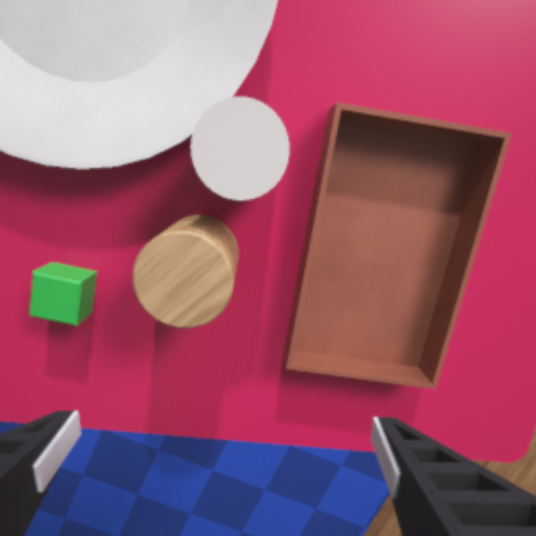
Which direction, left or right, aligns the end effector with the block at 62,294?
From what I can see, left.
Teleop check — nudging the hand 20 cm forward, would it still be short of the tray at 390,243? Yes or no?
No.
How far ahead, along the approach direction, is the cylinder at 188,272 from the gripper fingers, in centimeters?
About 7.5 cm along the axis.
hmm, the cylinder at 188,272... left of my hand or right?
Confirmed: left.
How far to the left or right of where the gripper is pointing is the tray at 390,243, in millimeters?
It comes to 80 mm to the right.
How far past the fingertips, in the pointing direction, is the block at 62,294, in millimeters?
Something like 112 mm.
